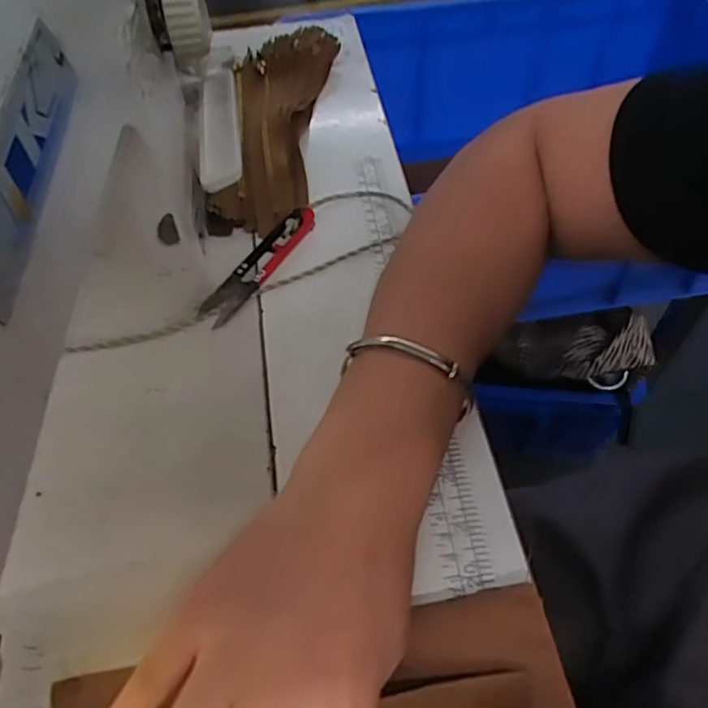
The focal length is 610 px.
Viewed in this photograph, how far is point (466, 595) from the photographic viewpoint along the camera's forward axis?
10.74 inches

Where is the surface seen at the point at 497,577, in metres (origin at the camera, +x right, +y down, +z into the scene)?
(0.065, 0.102, 0.277)

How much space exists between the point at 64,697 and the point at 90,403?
0.479 ft

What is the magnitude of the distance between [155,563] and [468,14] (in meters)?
0.679

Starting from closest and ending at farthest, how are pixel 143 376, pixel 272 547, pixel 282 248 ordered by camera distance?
pixel 272 547
pixel 143 376
pixel 282 248

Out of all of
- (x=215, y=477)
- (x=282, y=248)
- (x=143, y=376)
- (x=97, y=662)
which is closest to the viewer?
(x=97, y=662)

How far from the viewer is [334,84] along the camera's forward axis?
1.684ft

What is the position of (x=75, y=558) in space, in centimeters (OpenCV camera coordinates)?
(-13.2, 9.7, 28.7)

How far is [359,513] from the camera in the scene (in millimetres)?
229

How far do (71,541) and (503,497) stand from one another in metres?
0.211

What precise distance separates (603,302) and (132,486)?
54.4 centimetres

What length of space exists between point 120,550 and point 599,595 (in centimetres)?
31.3

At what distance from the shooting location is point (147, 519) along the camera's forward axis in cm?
30.0

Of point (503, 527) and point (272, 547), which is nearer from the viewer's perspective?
point (272, 547)

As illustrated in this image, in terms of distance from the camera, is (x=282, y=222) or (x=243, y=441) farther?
(x=282, y=222)

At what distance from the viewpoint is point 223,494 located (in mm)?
306

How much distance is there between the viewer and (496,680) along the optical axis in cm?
25.1

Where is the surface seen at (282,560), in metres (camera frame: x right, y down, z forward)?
(-0.026, 0.074, 0.218)

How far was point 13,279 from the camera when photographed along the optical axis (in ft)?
0.496

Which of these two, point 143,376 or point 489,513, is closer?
point 489,513

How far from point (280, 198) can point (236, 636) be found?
0.283 metres

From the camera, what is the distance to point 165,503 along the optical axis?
0.305 metres

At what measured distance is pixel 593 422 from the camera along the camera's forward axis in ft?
2.691
